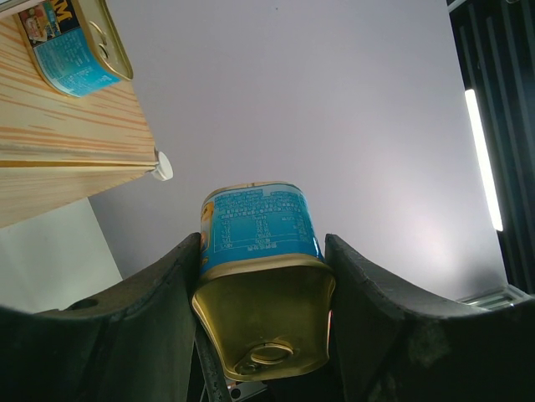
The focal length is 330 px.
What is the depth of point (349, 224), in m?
0.828
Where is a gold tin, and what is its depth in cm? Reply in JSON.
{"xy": [262, 305], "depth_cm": 12.5}
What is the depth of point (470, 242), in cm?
83.5
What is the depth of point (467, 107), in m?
0.783
